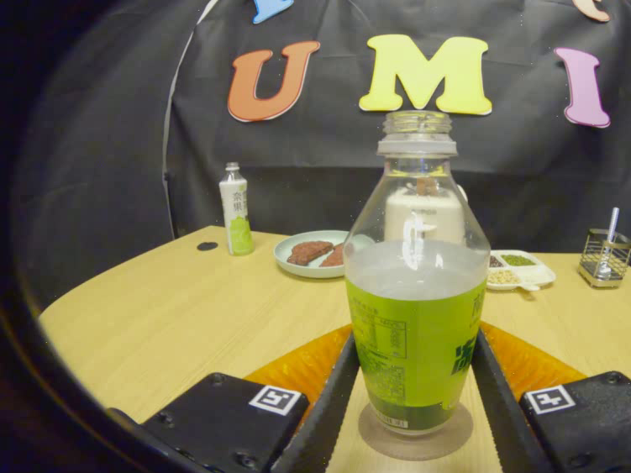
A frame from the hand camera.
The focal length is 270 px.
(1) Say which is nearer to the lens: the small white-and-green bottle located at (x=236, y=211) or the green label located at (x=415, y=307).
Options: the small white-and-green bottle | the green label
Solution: the green label
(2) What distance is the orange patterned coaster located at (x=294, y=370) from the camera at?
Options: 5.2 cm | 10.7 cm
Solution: 10.7 cm
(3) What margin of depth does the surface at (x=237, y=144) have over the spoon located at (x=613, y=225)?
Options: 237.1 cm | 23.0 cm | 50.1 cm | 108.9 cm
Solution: 50.1 cm
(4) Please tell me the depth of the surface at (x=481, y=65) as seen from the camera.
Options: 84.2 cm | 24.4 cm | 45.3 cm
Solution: 45.3 cm
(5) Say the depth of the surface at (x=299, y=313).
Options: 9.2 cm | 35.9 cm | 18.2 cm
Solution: 35.9 cm
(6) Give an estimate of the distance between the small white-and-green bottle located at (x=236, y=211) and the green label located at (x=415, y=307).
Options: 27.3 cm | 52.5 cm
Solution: 52.5 cm
